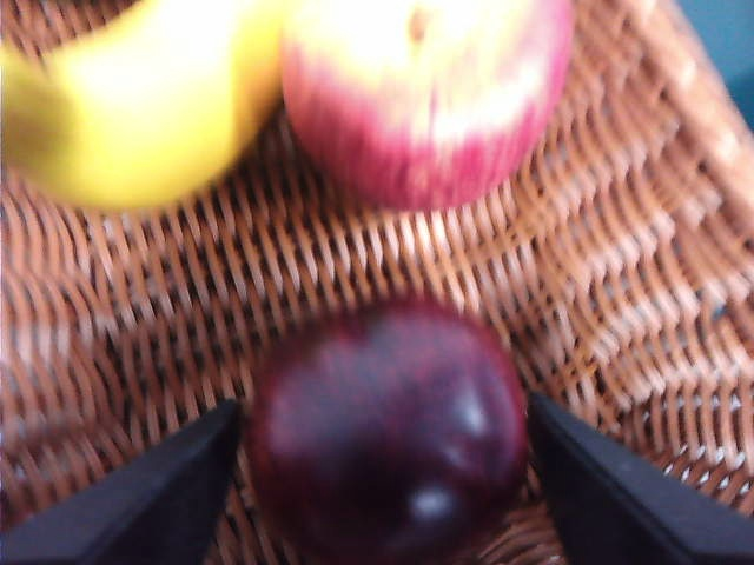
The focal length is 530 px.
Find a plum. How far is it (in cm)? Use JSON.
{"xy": [389, 447], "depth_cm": 9.2}
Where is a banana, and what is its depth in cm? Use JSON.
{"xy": [143, 106], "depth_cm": 10.9}
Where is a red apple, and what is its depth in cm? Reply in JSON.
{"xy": [424, 95], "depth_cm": 10.9}
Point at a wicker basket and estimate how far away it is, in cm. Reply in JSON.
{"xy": [613, 260], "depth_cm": 14.8}
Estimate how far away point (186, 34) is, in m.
0.121
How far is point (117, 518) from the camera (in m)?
0.077
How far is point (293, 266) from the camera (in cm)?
16.3
